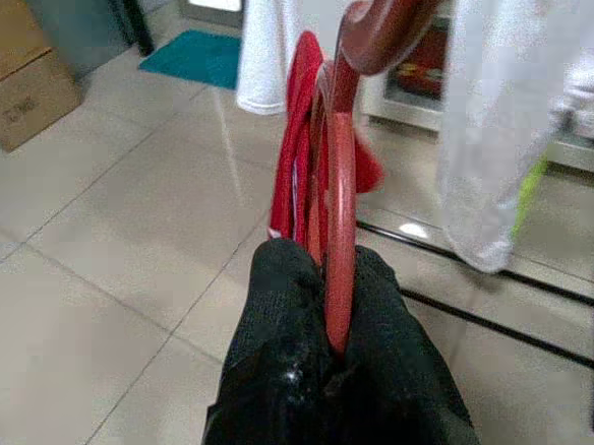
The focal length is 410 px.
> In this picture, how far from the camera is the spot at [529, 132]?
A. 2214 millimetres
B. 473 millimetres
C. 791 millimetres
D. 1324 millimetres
B
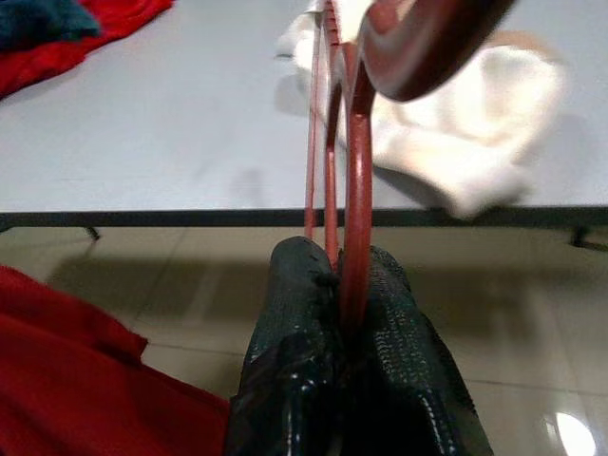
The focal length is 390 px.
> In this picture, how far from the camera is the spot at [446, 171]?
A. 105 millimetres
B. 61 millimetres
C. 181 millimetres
C
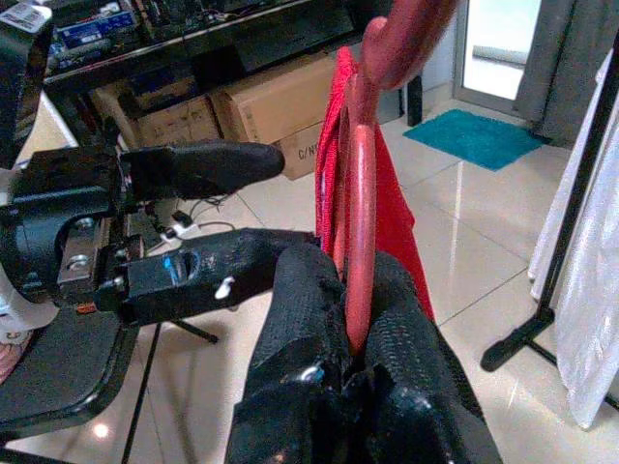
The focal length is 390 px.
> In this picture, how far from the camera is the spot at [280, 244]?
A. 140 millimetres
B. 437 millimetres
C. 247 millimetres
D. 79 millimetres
A
